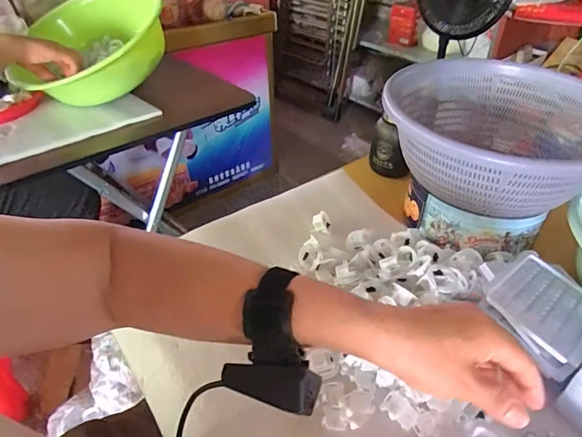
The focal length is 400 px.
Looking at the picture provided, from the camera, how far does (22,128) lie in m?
0.875

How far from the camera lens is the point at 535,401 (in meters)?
0.280

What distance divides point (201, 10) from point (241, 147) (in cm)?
54.3

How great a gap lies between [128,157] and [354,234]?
4.045 feet

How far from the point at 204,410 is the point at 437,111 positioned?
1.643ft

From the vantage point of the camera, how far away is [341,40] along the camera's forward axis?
84.48 inches

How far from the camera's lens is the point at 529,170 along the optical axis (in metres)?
0.379

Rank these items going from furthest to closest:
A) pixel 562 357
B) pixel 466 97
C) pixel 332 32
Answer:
pixel 332 32
pixel 466 97
pixel 562 357

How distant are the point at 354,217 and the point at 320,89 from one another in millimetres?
1927

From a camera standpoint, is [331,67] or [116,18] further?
[331,67]

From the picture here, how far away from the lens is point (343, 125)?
2424 millimetres

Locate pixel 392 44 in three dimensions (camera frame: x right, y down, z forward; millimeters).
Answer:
(558, -955, 2176)

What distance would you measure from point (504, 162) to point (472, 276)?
4.90 inches

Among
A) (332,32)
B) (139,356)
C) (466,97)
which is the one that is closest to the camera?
(139,356)

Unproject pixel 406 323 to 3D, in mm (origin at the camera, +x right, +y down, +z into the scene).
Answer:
(78, 71, 265)

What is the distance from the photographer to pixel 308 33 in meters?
2.337

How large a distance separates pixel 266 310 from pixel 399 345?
0.095 meters

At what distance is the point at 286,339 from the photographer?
0.948 ft

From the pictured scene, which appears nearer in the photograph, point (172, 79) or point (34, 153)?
point (34, 153)

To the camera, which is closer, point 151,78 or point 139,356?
point 139,356

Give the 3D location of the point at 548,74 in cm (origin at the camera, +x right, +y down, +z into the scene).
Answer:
(36.0, -20.0, 53.3)

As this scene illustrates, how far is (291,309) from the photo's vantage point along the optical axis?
0.287 m

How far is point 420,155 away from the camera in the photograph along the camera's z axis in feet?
1.586
